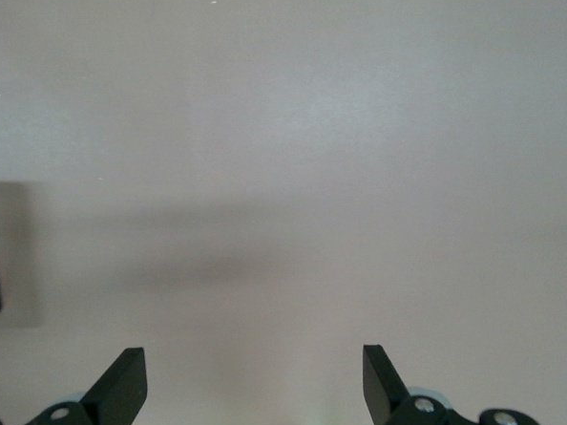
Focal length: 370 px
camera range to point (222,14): 55.2 cm.
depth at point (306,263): 61.6 cm.
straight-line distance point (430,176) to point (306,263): 24.3 cm.
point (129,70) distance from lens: 56.2 cm.
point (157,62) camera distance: 56.1 cm.
